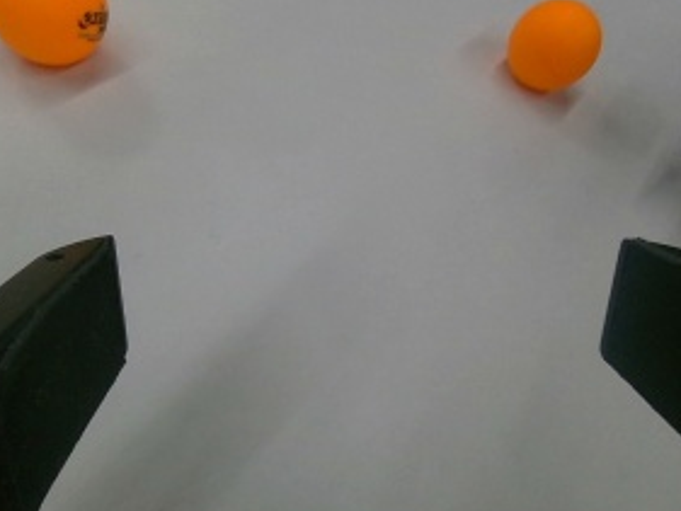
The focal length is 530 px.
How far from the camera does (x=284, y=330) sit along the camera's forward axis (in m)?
0.162

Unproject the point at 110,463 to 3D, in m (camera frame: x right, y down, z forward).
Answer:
(-0.059, 0.053, 0.131)

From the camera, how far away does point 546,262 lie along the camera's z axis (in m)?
0.205

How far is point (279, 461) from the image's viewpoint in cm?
14.3

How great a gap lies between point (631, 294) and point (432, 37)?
204 millimetres

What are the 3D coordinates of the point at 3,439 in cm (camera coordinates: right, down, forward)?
(-4.0, 2.2, 6.0)

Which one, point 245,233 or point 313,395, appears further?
point 245,233

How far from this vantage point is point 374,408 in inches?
6.20

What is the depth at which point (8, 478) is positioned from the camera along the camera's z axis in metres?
0.061

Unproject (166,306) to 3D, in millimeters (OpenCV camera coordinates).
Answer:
(-53, 15, 156)

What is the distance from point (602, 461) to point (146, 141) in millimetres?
185

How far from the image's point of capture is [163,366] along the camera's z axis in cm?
14.6

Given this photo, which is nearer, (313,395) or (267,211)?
(313,395)

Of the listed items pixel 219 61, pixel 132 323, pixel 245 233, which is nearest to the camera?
pixel 132 323

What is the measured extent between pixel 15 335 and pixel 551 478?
0.153 meters

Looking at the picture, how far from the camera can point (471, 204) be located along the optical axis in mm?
210

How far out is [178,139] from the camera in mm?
188

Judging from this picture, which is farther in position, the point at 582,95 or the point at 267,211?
the point at 582,95

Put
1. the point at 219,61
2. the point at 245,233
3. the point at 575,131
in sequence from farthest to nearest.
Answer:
the point at 575,131, the point at 219,61, the point at 245,233

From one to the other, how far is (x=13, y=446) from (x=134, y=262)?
0.104 meters

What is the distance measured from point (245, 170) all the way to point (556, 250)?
123 mm

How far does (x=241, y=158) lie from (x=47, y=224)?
6.9cm

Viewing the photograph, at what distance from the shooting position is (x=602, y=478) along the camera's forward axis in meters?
0.166
